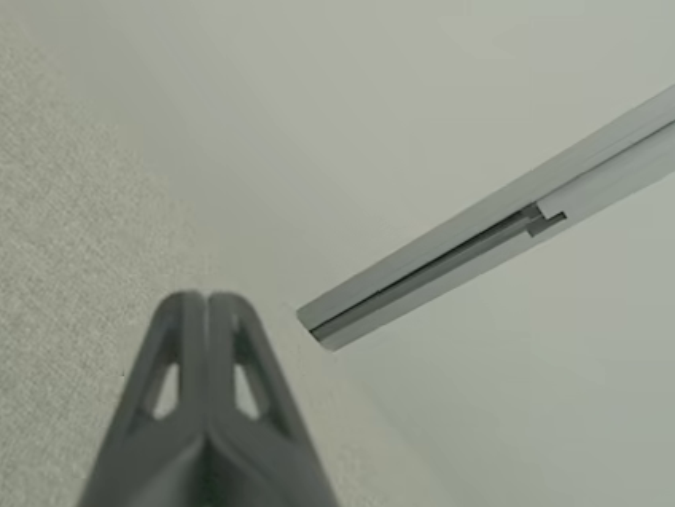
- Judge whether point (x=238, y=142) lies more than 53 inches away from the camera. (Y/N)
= N
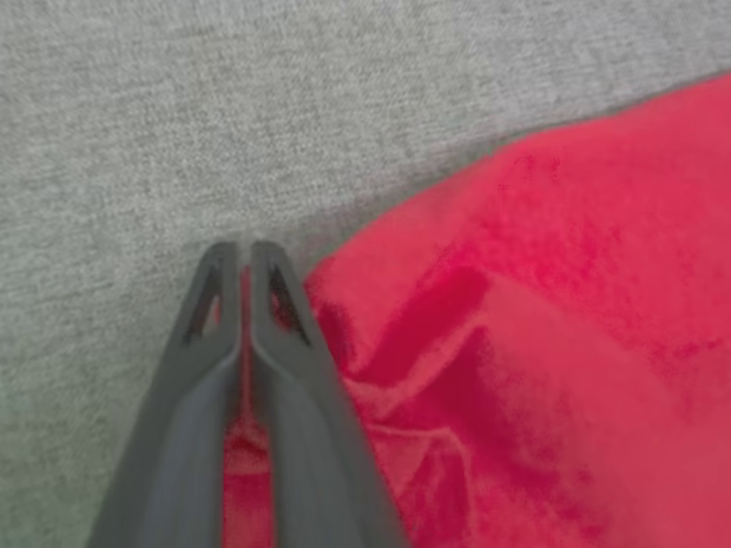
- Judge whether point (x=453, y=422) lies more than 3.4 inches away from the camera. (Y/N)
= Y
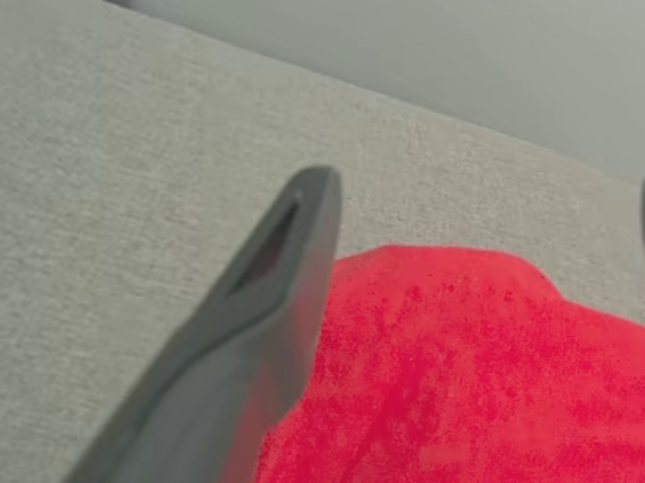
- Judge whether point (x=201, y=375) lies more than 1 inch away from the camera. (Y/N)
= Y
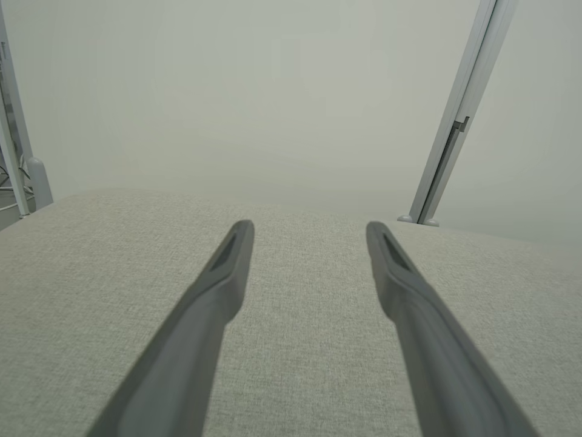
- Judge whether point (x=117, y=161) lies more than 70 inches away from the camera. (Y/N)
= N
